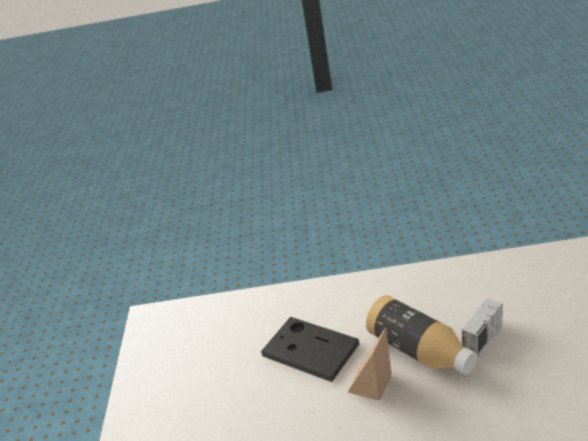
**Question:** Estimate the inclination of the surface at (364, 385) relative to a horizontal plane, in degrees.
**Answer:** 90

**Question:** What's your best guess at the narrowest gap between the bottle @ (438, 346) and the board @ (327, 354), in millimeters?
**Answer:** 15

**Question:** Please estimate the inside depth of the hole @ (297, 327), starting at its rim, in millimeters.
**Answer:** 9

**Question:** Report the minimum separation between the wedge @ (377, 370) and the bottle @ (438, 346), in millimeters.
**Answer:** 25

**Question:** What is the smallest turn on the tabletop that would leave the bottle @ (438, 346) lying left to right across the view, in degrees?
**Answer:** 47

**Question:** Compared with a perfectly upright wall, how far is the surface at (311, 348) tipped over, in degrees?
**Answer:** 90

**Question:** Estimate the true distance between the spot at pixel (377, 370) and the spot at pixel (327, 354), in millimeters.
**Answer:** 105

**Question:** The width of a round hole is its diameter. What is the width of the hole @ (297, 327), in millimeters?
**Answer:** 21

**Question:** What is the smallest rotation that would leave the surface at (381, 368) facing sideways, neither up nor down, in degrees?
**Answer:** 0

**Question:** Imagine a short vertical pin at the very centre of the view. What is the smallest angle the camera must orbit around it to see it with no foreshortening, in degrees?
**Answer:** 34

